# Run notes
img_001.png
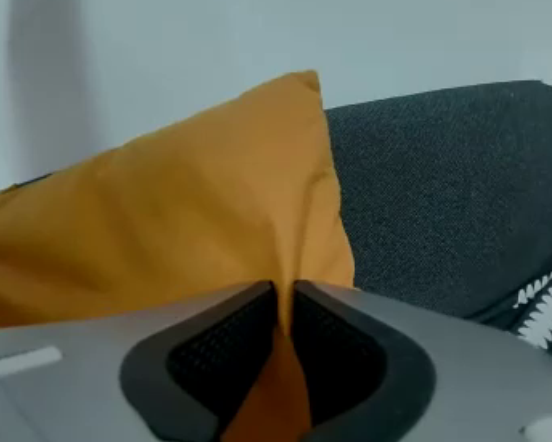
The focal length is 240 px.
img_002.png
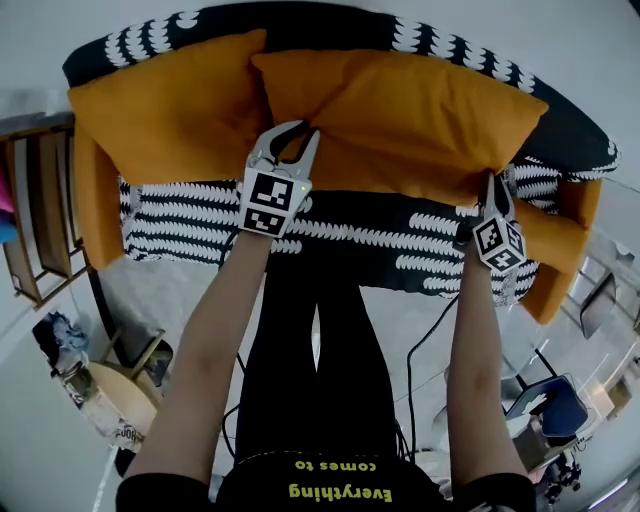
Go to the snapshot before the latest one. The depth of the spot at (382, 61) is two hundred forty-four millimetres.
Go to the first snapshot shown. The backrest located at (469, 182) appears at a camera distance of two hundred thirty-three millimetres.
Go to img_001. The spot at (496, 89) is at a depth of two hundred thirteen millimetres.
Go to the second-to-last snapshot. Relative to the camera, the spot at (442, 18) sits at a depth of two hundred three millimetres.
